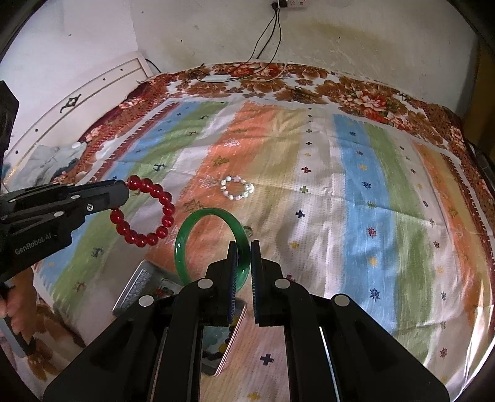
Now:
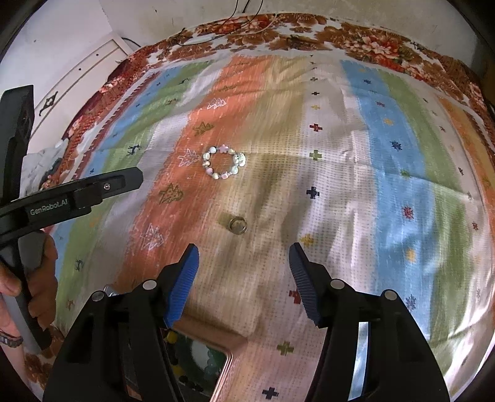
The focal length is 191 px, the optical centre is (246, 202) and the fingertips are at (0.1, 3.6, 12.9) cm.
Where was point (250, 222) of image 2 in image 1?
[255, 231]
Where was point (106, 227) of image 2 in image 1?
[131, 225]
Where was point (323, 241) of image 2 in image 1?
[306, 246]
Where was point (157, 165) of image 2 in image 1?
[181, 183]
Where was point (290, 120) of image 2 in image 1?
[288, 163]
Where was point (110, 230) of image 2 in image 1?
[135, 228]
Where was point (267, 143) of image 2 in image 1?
[270, 178]
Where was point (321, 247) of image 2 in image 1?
[304, 249]
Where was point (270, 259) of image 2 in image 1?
[268, 256]
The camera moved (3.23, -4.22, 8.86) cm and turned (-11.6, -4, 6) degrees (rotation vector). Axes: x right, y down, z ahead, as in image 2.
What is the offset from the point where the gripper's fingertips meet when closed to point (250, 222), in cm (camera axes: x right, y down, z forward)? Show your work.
Same point in image 1: (255, 231)
Lens distortion: small
With the camera's turn undone = (255, 231) rotated by (11.6, 4, -6) degrees = (269, 190)
Disparity in y = 190 − 222 = -32 px
Pixels from centre = 190 − 202 = -12 px
Depth = (focal length × move down − pixels from centre × move ahead) ÷ disparity = (191 × (-4.22) − (-12) × 8.86) ÷ (-32) = (-806.02 − (-106.32)) ÷ (-32) = -699.7 ÷ (-32) = 21.9 cm
Right of the camera = (x − centre x) × depth ÷ focal length = (250 − 246) × 21.9 ÷ 191 = 0.5 cm
Down from the camera = (y − centre y) × depth ÷ focal length = (222 − 202) × 21.9 ÷ 191 = 2.3 cm
Offset = (right, down, depth) − fingertips = (0.5, 2.3, 21.9) − (0.1, 3.6, 12.9) = (0.4, -1.3, 9.0) cm
If I closed now, would that point be between the fingertips? no
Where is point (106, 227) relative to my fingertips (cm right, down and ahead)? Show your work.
Same point in image 1: (131, 225)
Lens distortion: too large to triangulate
Estimated depth ≈ 24.8 cm
Right of the camera ≈ -22.9 cm
Down from the camera ≈ 4.1 cm
Offset = (right, down, depth) − fingertips = (-22.9, 4.1, 24.8) − (0.1, 3.6, 12.9) = (-23.0, 0.5, 11.9) cm
If I closed now, would that point be between the fingertips? no
